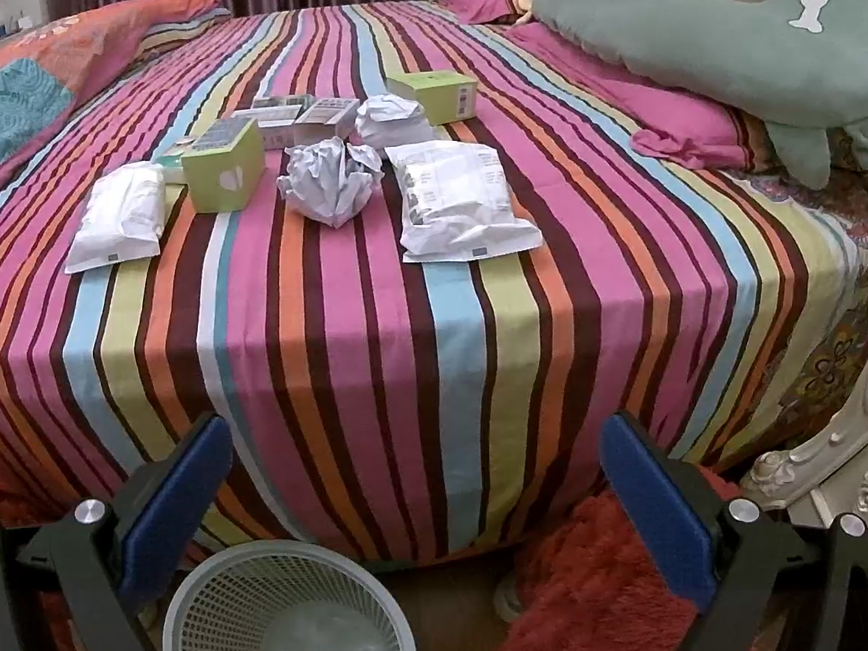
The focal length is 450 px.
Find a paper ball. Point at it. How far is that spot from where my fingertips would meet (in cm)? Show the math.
Where the fingertips would meet: at (422, 412), depth ≈ 12.9 cm
Paper ball: at (329, 181), depth ≈ 30.5 cm
Ahead = object depth - fingertip depth = 30.5 - 12.9 = 17.6 cm
Right of the fingertips ≈ -6.3 cm
Down from the fingertips ≈ -11.0 cm
Straight-line distance = sqrt(ahead^2 + right^2 + down^2) = sqrt(17.6^2 + (-6.3)^2 + (-11.0)^2) = 21.7 cm
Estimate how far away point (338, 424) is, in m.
0.291
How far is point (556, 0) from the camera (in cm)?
74.1
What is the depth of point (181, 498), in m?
0.079
